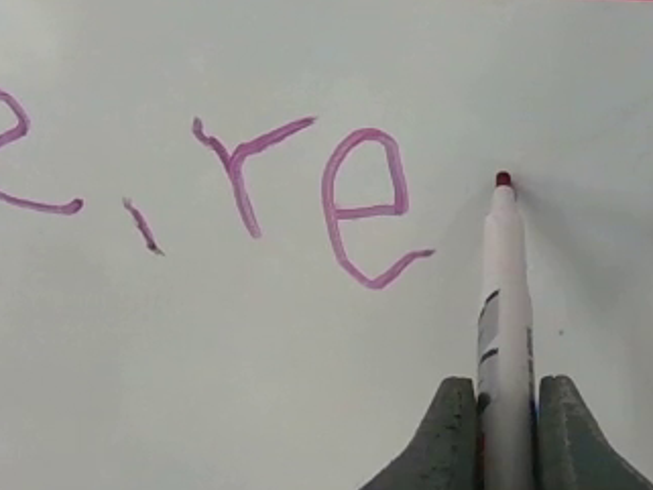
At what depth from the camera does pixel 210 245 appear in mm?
224

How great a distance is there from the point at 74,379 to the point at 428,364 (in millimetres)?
109

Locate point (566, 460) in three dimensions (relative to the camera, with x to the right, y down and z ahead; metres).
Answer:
(0.028, 0.025, 0.097)

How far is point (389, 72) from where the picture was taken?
0.18m

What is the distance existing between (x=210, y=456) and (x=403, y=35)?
146 millimetres

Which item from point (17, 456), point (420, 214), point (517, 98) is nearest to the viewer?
point (517, 98)

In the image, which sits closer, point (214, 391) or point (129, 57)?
point (129, 57)

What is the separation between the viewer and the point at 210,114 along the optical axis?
20.5 cm

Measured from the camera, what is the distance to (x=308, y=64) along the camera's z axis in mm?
189

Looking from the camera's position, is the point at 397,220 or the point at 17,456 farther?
the point at 17,456

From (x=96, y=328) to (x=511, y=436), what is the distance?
6.58 inches

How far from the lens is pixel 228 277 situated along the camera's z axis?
22.8cm

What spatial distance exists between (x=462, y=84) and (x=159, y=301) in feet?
0.34

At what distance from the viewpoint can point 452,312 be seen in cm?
20.8

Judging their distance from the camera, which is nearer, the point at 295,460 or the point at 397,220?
the point at 397,220

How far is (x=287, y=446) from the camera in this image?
0.25m

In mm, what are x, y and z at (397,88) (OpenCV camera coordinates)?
(15, -32, 184)

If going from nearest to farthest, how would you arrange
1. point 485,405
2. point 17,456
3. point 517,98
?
point 485,405
point 517,98
point 17,456

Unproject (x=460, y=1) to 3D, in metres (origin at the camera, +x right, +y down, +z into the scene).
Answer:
(0.026, -0.047, 0.170)

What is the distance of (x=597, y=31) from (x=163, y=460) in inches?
7.26

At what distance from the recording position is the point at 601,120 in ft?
0.56

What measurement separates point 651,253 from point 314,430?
0.361ft

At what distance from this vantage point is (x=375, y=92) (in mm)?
187
